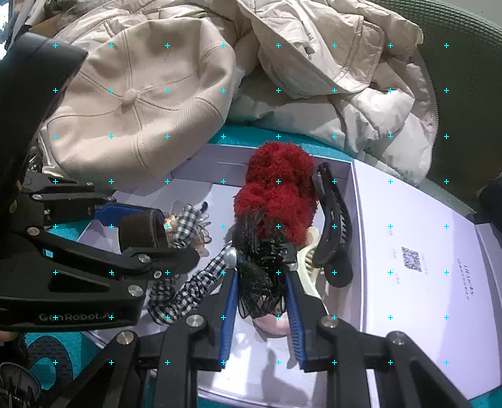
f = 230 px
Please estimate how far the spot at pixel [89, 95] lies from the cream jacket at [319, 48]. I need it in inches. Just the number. 12.0
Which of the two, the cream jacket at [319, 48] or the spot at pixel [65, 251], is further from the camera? cream jacket at [319, 48]
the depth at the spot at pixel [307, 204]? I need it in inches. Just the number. 7.9
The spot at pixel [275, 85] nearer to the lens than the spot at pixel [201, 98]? No.
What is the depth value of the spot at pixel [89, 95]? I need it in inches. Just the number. 7.9
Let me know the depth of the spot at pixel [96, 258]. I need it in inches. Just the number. 3.5
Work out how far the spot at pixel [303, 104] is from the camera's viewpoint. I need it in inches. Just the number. 10.9
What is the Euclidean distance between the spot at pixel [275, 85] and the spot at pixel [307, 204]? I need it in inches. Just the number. 7.2
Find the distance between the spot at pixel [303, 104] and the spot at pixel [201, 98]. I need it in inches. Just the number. 5.9
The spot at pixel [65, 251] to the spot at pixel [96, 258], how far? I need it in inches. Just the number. 0.6
